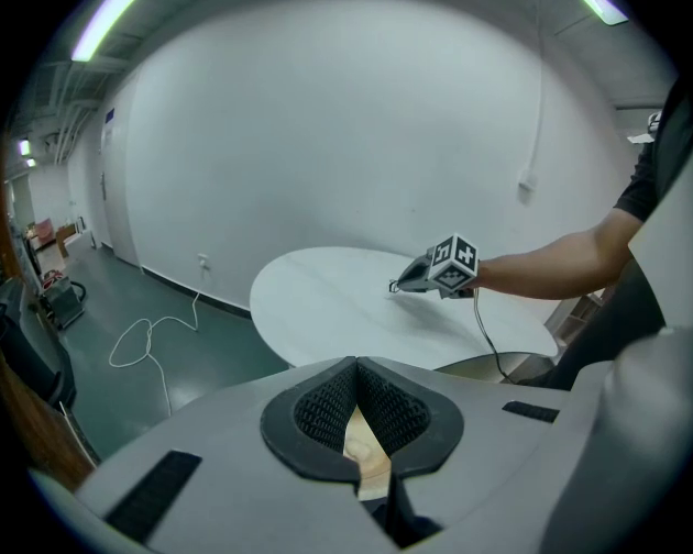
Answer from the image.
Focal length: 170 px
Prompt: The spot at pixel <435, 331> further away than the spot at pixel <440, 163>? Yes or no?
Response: No

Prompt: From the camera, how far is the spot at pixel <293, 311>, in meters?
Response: Around 0.339 m

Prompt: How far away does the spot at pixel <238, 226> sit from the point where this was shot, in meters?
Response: Around 0.853 m

